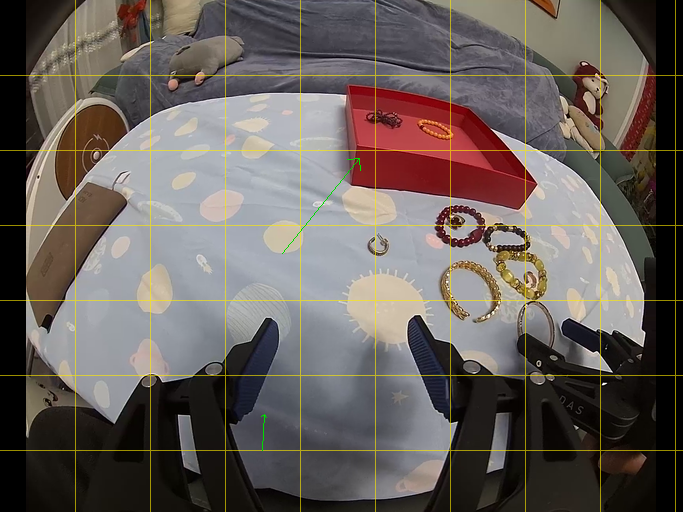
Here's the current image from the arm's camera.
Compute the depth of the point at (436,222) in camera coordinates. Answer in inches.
Roughly 9.0 inches
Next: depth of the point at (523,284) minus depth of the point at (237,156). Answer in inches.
Roughly -3.0 inches
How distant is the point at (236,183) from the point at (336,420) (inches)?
Roughly 9.5 inches
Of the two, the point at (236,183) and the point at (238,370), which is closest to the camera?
The point at (238,370)
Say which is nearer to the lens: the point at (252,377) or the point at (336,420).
The point at (252,377)
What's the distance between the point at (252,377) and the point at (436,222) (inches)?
Roughly 8.4 inches
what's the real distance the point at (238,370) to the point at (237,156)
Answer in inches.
Roughly 10.6 inches
